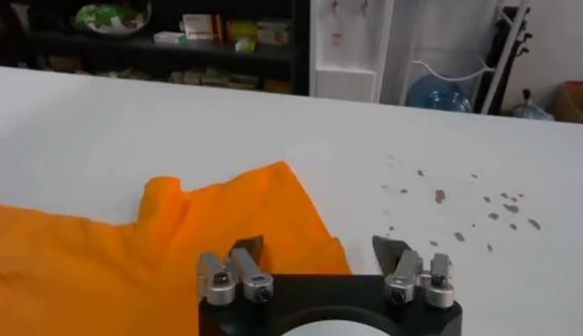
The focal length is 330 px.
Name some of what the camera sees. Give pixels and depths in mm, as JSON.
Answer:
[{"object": "cloth", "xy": [229, 230], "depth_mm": 249}]

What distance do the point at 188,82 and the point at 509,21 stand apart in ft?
4.861

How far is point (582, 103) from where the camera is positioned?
147.9 centimetres

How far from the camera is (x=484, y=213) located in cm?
25.4

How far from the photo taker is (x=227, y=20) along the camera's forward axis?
5.348 feet

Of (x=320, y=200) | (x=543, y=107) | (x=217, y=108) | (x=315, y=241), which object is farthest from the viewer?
(x=543, y=107)

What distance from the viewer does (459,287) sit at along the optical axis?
0.678ft

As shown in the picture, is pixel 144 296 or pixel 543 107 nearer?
pixel 144 296

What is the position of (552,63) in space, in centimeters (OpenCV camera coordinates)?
(120.8, -48.1, 146.3)

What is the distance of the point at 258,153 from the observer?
0.324m

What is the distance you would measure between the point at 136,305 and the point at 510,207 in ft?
0.923

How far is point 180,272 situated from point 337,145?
0.611 feet

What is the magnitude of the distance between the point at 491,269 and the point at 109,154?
34.3 cm

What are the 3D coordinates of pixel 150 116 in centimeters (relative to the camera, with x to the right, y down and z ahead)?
(-16.3, -6.0, 38.5)

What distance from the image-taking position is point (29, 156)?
32.9 cm

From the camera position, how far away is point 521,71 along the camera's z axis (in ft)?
4.978

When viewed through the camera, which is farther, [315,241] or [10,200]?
[10,200]

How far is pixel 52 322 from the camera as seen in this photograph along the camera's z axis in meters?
0.198
